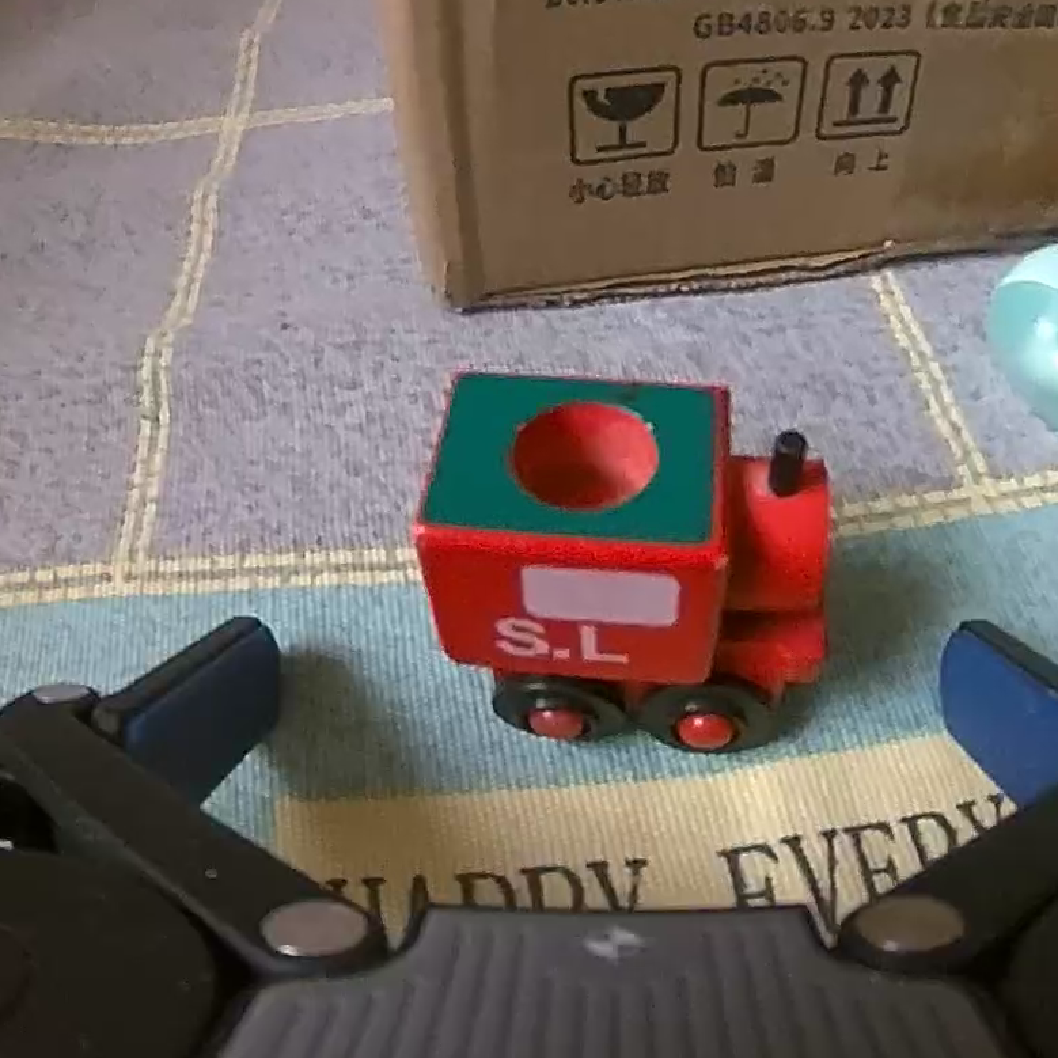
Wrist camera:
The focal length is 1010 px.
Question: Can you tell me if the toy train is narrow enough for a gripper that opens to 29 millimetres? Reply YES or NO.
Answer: NO

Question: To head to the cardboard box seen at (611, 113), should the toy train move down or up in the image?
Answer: up

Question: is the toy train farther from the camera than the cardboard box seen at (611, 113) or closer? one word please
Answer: closer

